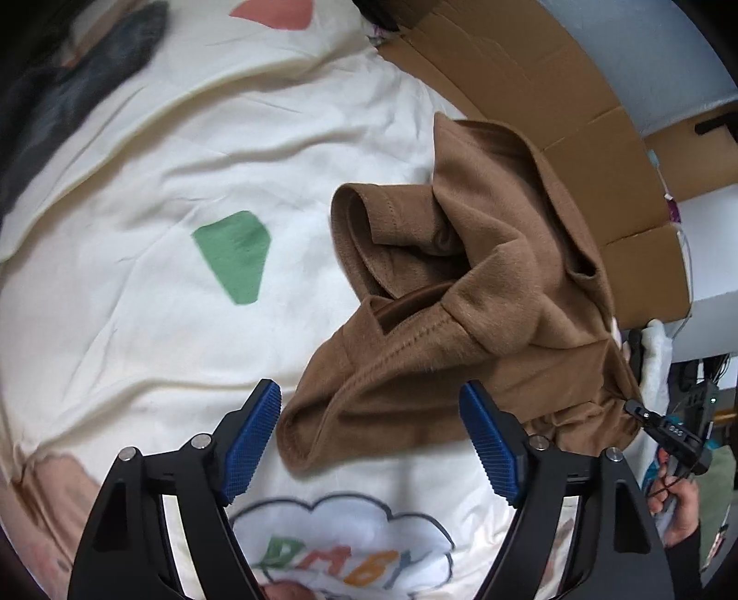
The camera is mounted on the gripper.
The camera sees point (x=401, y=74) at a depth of 25.3 centimeters.
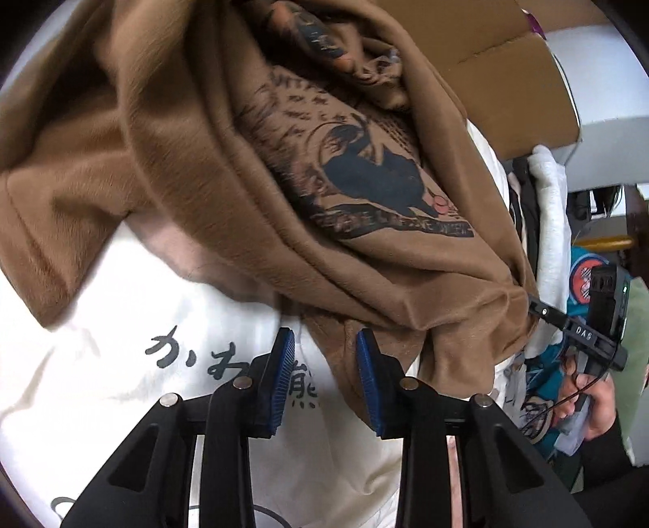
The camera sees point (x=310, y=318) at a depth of 12.2 centimeters.
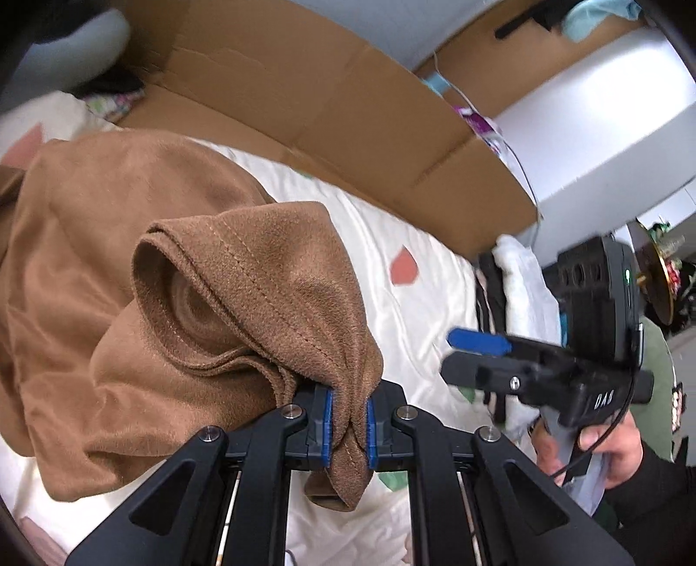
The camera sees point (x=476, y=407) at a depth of 41.6 centimeters.
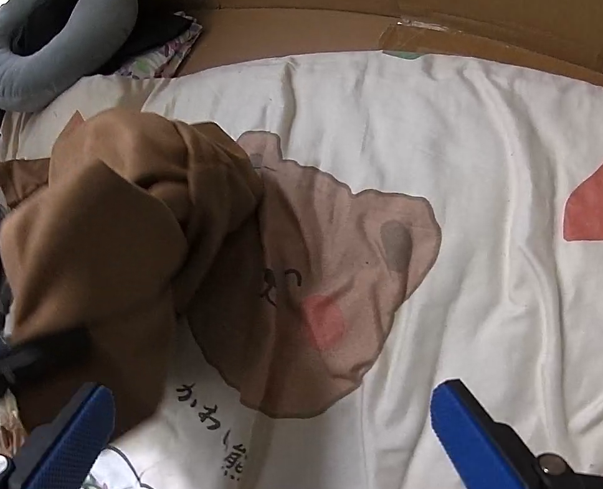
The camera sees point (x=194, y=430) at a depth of 26.0 centimeters.
